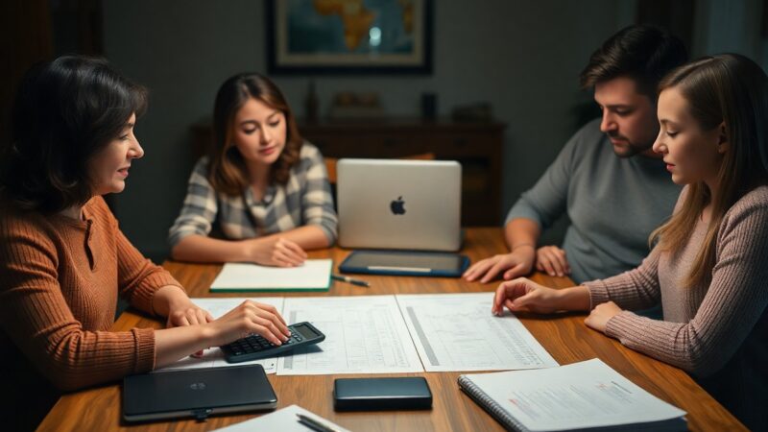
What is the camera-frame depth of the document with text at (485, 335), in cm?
138.5
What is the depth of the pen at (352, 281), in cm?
173.9
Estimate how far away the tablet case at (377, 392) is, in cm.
109.8
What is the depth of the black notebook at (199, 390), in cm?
110.5
